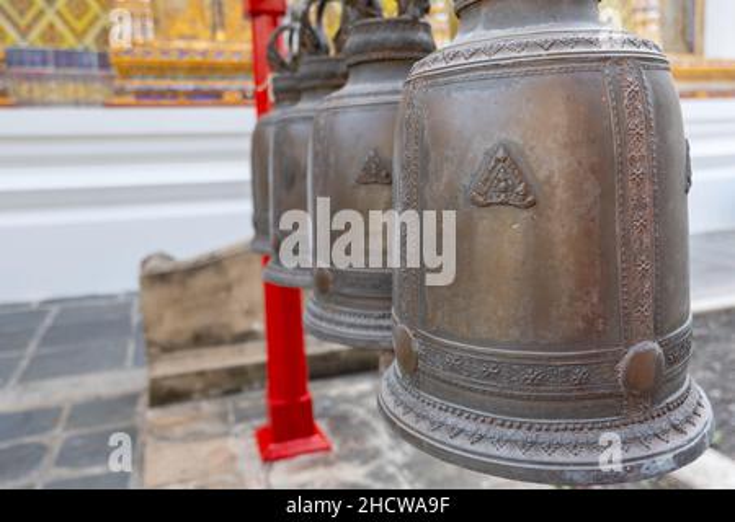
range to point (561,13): 1.11 m
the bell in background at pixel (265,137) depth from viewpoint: 1.78 m
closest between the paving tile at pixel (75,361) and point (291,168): point (291,168)
